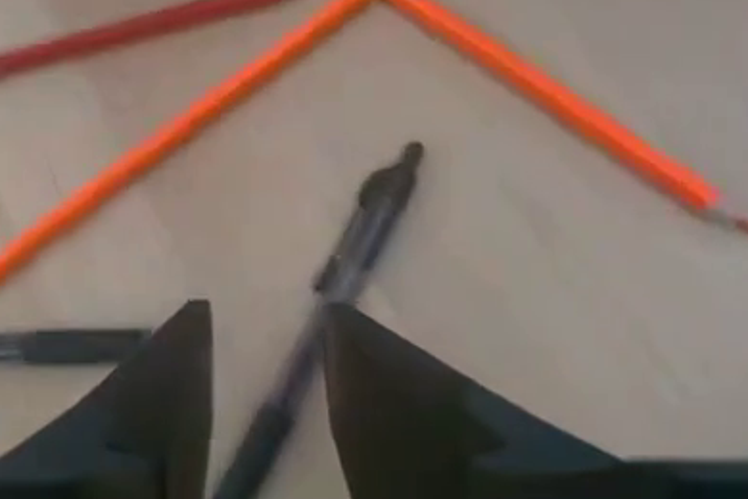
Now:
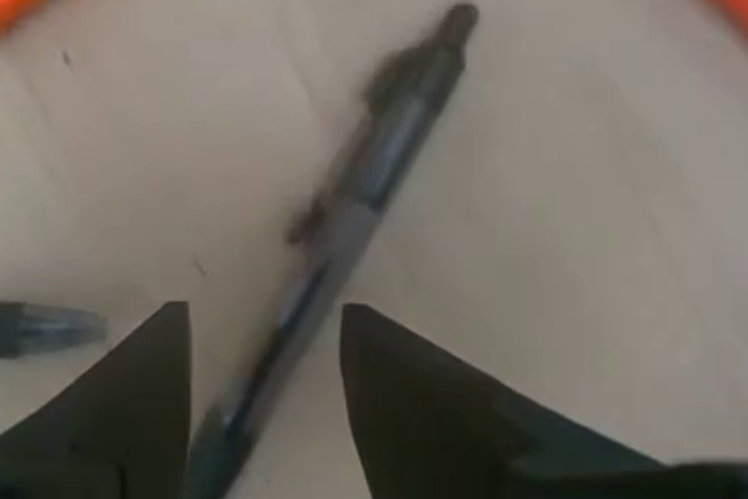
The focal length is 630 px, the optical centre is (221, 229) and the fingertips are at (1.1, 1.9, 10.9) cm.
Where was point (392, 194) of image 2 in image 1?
[376, 261]
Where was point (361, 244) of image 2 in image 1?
[357, 291]
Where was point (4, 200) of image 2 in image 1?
[138, 270]
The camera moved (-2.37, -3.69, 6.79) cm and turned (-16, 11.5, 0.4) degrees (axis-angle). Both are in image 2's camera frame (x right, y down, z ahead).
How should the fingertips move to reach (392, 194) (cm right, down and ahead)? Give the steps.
In image 1: (376, 261)
Lens distortion: small
Corrected for the turn = (376, 261) rotated by (16, -11.5, -0.4) degrees = (248, 83)
Shift in x = 248 - 392 = -144 px
Pixels from centre = 248 - 221 = 27 px
Depth = (focal length * move right - pixels from centre * move ahead) / shift = (630 * (-2.37) - 27 * 6.79) / (-144) = (-1493.1 - 183.33) / (-144) = -1676.43 / (-144) = 11.6 cm
Right of the camera = (x - centre x) * depth / focal length = (392 - 221) * 11.6 / 630 = 3.1 cm
Down from the camera = (y - centre y) * depth / focal length = (194 - 229) * 11.6 / 630 = -0.6 cm
From the fingertips = (right, down, depth) - fingertips = (3.1, -0.6, 11.6) - (1.1, 1.9, 10.9) = (2.0, -2.5, 0.7) cm
Between the fingers? no
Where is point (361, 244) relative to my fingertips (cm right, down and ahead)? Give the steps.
In image 1: (357, 291)
Lens distortion: small
Corrected for the turn = (357, 291) rotated by (16, -11.5, -0.4) degrees = (228, 113)
Shift in x = 228 - 361 = -133 px
Pixels from centre = 228 - 221 = 7 px
Depth = (focal length * move right - pixels from centre * move ahead) / shift = (630 * (-2.37) - 7 * 6.79) / (-133) = (-1493.1 - 47.53) / (-133) = -1540.63 / (-133) = 11.6 cm
Right of the camera = (x - centre x) * depth / focal length = (361 - 221) * 11.6 / 630 = 2.6 cm
Down from the camera = (y - centre y) * depth / focal length = (244 - 229) * 11.6 / 630 = 0.3 cm
From the fingertips = (right, down, depth) - fingertips = (2.6, 0.3, 11.6) - (1.1, 1.9, 10.9) = (1.5, -1.6, 0.7) cm
Between the fingers? maybe
